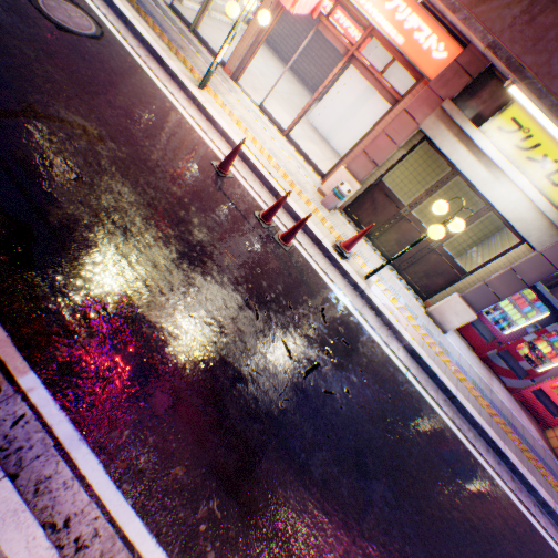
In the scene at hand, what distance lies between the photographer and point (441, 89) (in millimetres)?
7060

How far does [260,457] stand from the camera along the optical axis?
4169 mm

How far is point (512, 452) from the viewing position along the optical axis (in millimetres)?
7691

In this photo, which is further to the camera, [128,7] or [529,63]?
[128,7]

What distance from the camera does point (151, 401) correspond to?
369 cm

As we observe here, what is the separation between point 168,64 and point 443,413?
9.44 metres

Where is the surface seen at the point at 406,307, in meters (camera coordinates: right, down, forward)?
(2.93, 0.62, 8.42)

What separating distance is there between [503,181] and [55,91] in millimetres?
8256

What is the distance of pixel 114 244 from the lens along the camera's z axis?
442cm

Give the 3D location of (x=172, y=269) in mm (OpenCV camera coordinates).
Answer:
(-1484, -142, 4805)

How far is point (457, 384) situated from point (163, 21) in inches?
451

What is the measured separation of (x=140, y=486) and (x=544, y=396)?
31.4 feet

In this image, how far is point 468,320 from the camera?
8498mm

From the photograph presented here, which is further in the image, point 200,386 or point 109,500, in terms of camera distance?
point 200,386

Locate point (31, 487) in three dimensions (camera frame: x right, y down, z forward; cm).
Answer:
(-191, 159, 274)

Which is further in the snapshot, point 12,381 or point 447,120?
point 447,120

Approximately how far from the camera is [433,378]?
7.59m

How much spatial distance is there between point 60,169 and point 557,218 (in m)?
8.57

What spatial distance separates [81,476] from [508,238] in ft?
32.8

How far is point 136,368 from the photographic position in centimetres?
377

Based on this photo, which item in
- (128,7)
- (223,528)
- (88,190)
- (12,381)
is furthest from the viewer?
(128,7)

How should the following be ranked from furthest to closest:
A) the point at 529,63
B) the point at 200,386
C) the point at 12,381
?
the point at 529,63 → the point at 200,386 → the point at 12,381

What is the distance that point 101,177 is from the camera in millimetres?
4864
